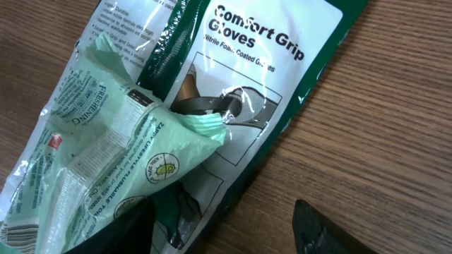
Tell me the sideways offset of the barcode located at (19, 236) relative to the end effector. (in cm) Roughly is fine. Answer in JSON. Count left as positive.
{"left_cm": 9}

